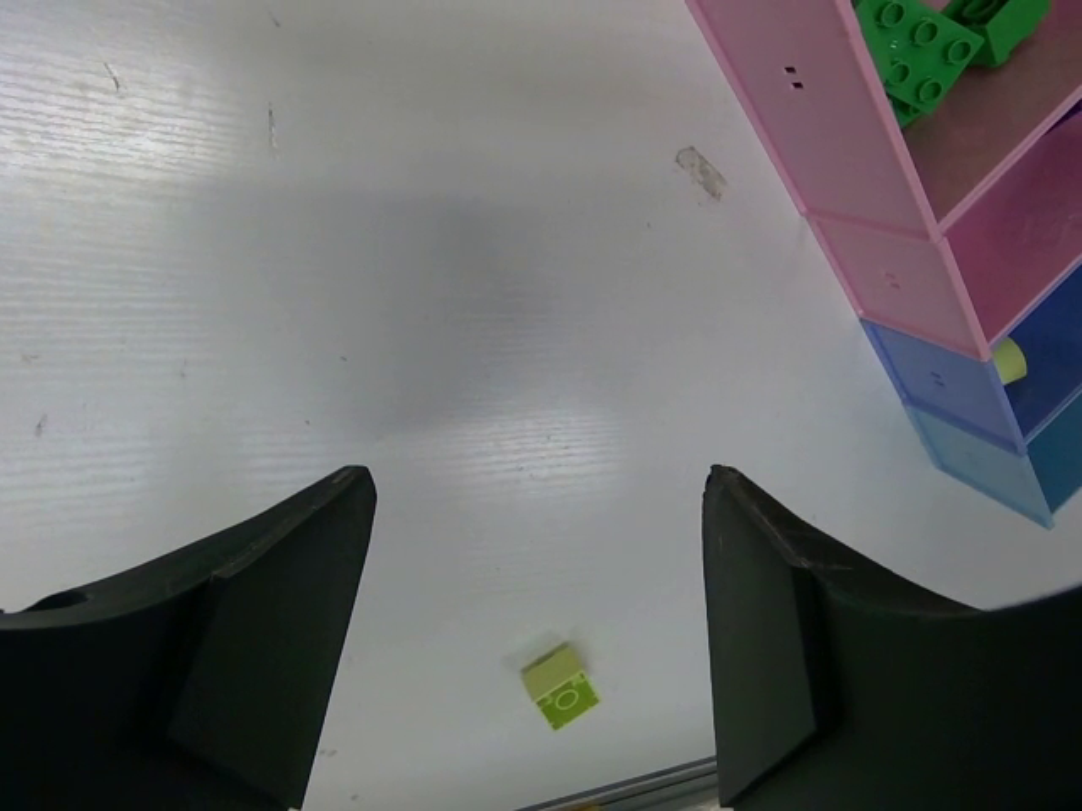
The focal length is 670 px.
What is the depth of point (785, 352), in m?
0.346
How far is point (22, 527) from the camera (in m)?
0.243
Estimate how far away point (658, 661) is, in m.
0.406
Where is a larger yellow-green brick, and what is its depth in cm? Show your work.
Location: (558, 685)
Opposite edges: (542, 657), (579, 716)
Size in the image = sqrt((579 - 542)**2 + (716 - 657)**2) = 70 px
True size ~ 3.9 cm
Depth = focal length * true size / size in the image = 670 * 3.9 / 70 = 37.3 cm
